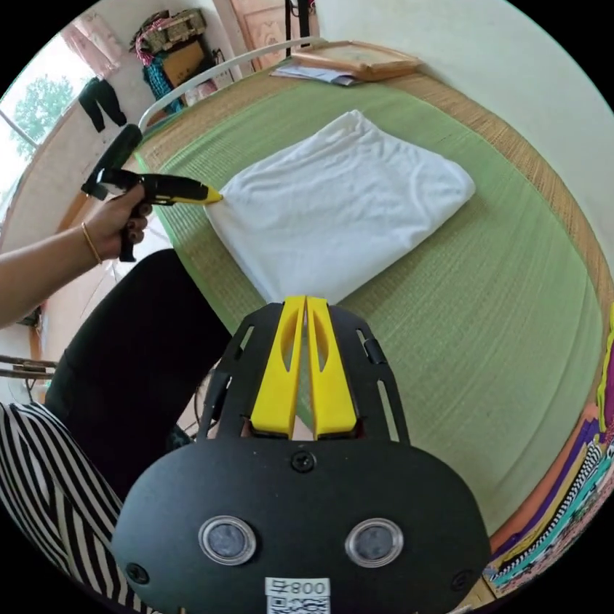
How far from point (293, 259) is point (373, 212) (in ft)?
0.48

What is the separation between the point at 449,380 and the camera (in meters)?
0.24

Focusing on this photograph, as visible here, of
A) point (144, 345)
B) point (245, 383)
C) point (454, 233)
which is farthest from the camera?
point (454, 233)

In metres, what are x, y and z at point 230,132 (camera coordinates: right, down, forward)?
(-0.184, -0.430, 0.369)

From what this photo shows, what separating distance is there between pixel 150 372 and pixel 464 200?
0.58 meters

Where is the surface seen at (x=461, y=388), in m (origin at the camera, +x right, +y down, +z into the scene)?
(0.228, 0.120, 0.235)

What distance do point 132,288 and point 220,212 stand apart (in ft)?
0.60

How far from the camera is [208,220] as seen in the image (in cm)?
30.5

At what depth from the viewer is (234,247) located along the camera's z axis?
0.923 ft

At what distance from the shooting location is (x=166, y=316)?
0.25 m

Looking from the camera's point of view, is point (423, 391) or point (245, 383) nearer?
point (245, 383)

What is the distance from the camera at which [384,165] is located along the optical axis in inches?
11.84

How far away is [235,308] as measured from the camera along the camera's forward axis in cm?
26.8

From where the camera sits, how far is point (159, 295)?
249 millimetres

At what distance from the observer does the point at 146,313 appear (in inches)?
9.18

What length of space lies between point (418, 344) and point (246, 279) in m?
0.26

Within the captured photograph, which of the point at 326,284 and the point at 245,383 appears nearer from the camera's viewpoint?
the point at 245,383

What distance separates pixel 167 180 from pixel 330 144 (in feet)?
0.94

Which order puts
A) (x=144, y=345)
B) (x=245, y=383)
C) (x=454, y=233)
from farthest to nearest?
1. (x=454, y=233)
2. (x=144, y=345)
3. (x=245, y=383)

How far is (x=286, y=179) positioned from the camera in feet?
0.99

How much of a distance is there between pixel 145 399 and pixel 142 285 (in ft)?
0.54

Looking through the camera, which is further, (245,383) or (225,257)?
(225,257)

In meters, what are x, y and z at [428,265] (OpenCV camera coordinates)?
(0.184, -0.063, 0.275)
